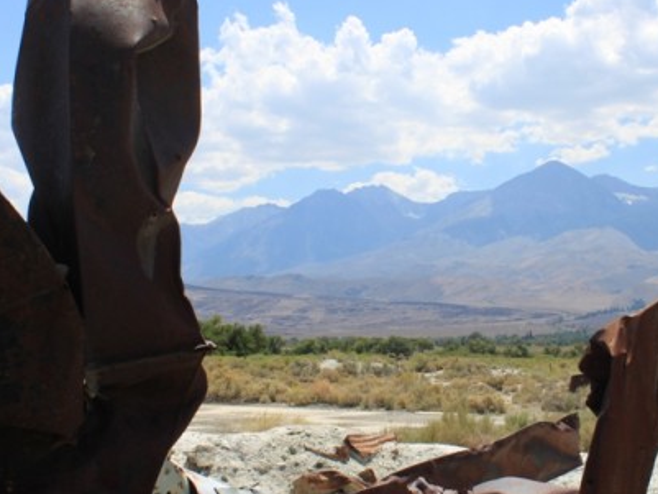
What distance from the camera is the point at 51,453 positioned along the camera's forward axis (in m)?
2.59

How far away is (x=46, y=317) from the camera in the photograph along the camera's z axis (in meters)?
2.41

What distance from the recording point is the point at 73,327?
7.98 ft

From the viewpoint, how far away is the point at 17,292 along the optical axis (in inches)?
92.9

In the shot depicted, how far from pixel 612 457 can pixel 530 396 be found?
2183 cm

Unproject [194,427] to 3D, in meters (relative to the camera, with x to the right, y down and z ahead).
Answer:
(-2.16, 2.93, 18.34)

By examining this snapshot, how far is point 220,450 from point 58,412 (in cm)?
1008

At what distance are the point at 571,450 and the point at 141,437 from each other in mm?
7070

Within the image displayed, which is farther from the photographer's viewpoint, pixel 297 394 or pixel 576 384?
pixel 297 394

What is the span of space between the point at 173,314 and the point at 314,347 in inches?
2091

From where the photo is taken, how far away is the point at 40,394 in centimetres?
244

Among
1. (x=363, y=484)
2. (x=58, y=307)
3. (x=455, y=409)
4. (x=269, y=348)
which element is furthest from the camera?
(x=269, y=348)

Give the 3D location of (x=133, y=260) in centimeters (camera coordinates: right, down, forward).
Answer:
(-43, 3, 255)

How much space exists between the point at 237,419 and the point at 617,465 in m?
17.9

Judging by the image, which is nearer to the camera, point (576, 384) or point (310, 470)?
point (576, 384)

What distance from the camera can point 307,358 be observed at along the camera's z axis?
3987 centimetres

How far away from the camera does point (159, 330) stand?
261 cm

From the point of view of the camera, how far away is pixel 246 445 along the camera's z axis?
12.9 m

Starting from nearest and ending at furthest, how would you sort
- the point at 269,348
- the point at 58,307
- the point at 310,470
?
the point at 58,307 → the point at 310,470 → the point at 269,348

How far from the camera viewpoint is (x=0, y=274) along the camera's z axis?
2.34 meters

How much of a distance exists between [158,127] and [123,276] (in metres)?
0.39

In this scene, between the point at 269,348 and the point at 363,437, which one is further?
the point at 269,348

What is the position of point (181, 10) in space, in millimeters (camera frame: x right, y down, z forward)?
(-350, -564, 2716)
